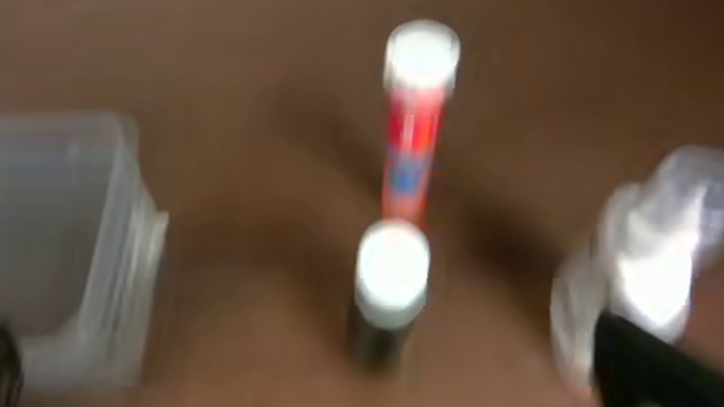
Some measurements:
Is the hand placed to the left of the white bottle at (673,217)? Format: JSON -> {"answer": true}
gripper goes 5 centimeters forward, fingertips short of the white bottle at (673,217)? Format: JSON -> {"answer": true}
